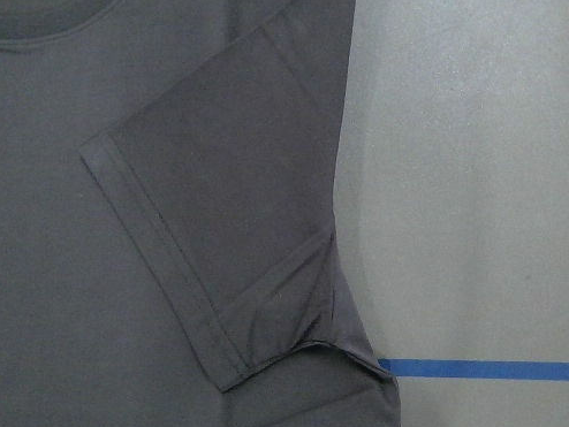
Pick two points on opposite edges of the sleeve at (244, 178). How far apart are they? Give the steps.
Real size ≈ 14.4 cm
Opposite edges: (103, 191), (333, 171)
Apparent size = √((333 - 103)² + (191 - 171)²) = 231 px
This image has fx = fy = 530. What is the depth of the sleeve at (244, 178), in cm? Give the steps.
Distance from the camera = focal length · real size / apparent size = 530 · 14.4 / 231 = 33.0 cm
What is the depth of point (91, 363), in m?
0.32
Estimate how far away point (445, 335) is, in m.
0.30
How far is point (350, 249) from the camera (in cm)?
31.5
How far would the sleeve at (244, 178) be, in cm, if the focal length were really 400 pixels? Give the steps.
Distance from the camera = focal length · real size / apparent size = 400 · 14.4 / 231 = 24.9 cm
